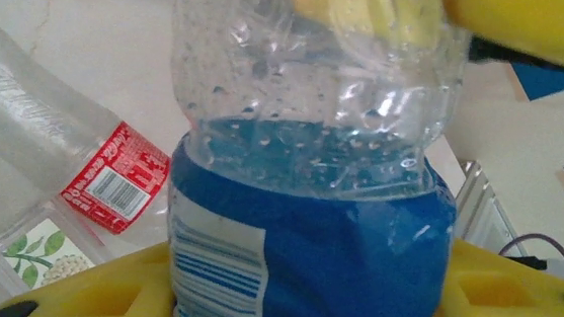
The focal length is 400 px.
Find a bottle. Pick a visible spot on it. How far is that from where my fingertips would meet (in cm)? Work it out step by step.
Where the fingertips would meet: at (297, 256), depth ≈ 9.4 cm
Bottle: at (69, 144), depth ≈ 24.3 cm
Ahead = object depth - fingertip depth = 24.3 - 9.4 = 14.9 cm
Right of the fingertips ≈ -13.8 cm
Down from the fingertips ≈ -1.2 cm
Total distance = √(ahead² + right² + down²) = √(14.9² + (-13.8)² + (-1.2)²) = 20.3 cm
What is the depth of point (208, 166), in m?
0.066
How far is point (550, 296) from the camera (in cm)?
6.3
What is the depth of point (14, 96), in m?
0.233
